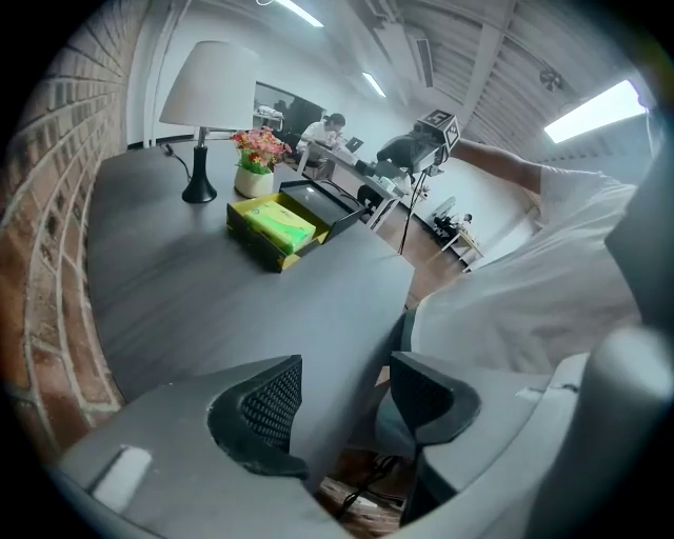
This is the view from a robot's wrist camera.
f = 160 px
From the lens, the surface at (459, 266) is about 151.9 inches away.
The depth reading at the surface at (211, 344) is 7.2 inches.
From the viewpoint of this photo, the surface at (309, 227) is 13.5 inches away.
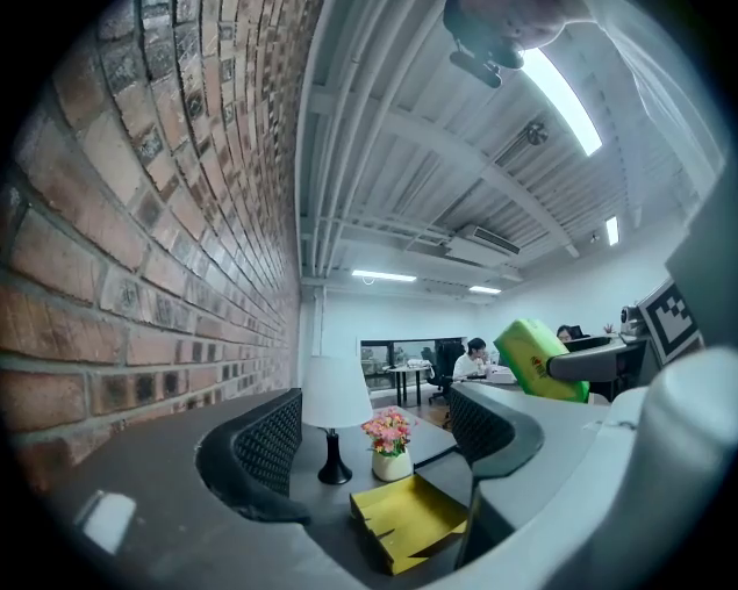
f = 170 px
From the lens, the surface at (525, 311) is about 134.1 inches away.
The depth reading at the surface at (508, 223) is 86.2 inches.
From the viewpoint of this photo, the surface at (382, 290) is 143.9 inches away.
